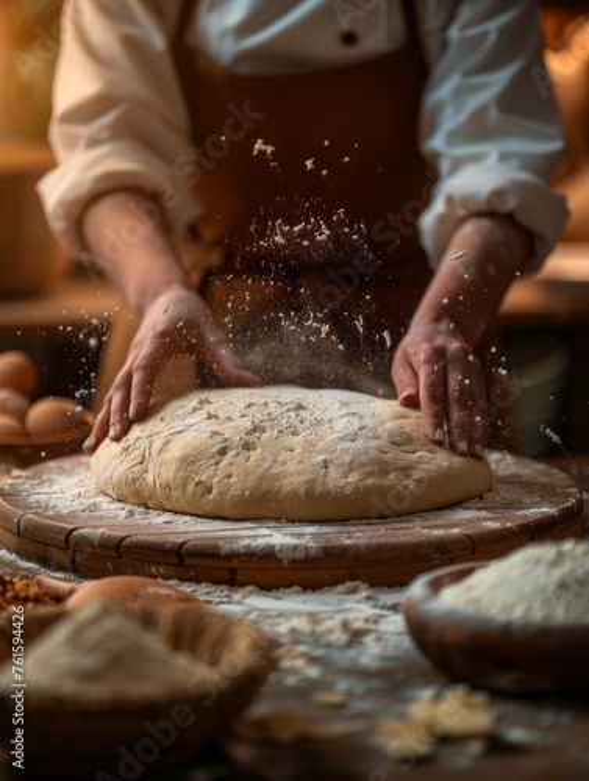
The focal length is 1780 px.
As far as I can tell, pixel column 210, row 97 is 2.07 meters from the camera.
Of pixel column 413, row 52 and the round of dough, the one with the larger depth is pixel column 413, row 52.
The camera is separated from pixel column 546, row 658 by 1.16 meters.
Measured point to point, pixel column 375, row 44 and the round of dough at column 286, row 458 are 0.66 meters apart.
Pixel column 375, row 44 lies at roughly 2.03 meters from the camera.
